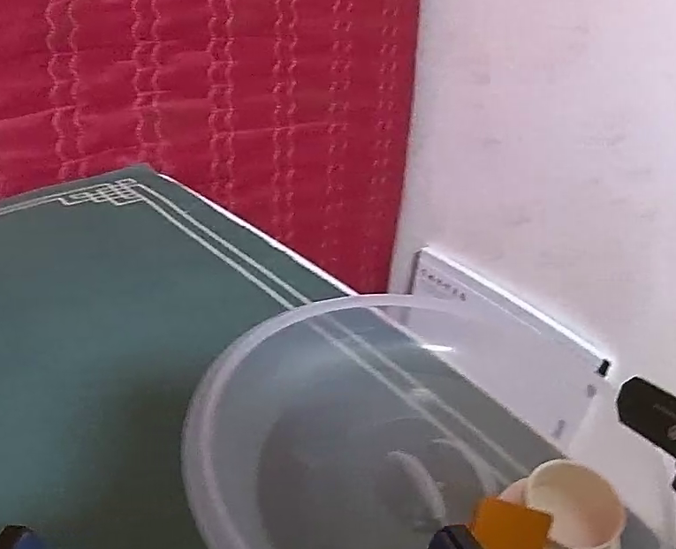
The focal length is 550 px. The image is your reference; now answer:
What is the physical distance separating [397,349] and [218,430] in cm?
14.2

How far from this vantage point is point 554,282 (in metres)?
0.825

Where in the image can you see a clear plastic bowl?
(236, 432)

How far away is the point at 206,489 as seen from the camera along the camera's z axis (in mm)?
179

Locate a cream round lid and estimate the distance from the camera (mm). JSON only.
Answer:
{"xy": [576, 524], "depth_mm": 200}

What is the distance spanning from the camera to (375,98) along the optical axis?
847 mm

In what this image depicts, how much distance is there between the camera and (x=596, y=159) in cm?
72.7

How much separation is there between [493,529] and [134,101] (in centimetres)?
58.0

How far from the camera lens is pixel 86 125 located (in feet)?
1.815

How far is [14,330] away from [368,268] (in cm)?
74.2

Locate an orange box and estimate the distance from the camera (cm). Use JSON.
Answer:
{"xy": [512, 542], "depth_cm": 17.5}

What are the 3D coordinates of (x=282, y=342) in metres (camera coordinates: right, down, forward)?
(-0.027, 0.034, 0.267)

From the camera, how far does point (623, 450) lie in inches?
9.88

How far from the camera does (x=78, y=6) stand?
0.491 meters

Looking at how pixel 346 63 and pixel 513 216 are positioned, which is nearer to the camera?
pixel 346 63

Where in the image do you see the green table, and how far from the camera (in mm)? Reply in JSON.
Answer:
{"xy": [23, 396], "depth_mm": 247}

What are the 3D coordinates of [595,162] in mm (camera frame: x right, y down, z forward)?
(378, -176, 728)

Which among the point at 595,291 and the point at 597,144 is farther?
the point at 595,291

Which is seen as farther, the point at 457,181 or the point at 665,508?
the point at 457,181

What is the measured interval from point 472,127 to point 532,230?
0.191 meters

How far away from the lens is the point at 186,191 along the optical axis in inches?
20.56
